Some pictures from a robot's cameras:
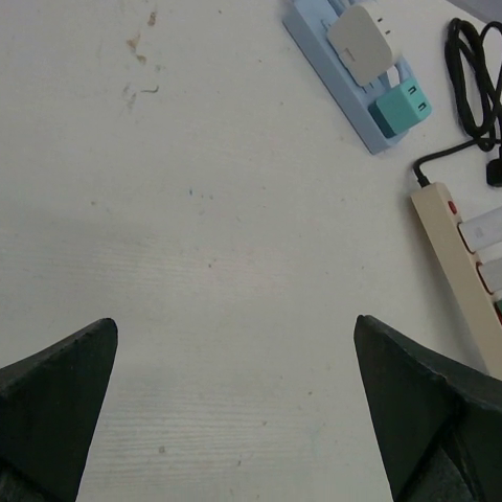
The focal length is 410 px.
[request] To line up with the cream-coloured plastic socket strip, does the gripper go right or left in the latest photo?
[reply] right
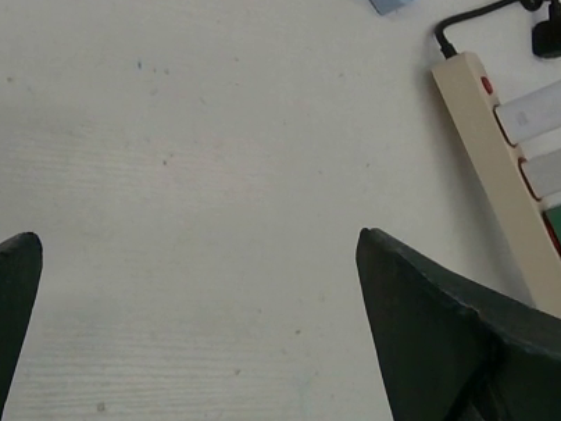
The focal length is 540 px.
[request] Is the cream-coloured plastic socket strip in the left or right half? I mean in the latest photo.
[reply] right
